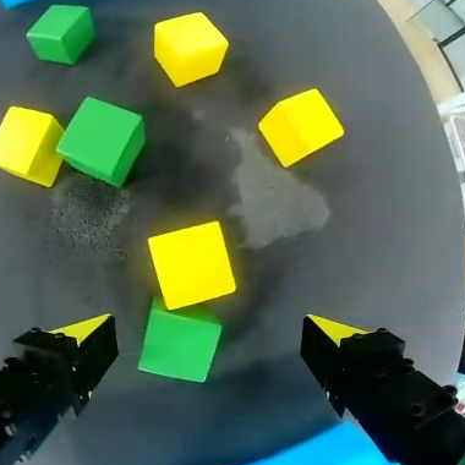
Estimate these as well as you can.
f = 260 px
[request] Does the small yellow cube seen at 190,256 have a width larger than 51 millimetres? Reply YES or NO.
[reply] NO
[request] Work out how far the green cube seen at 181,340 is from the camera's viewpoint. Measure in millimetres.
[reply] 94
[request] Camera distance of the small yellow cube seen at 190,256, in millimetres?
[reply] 97
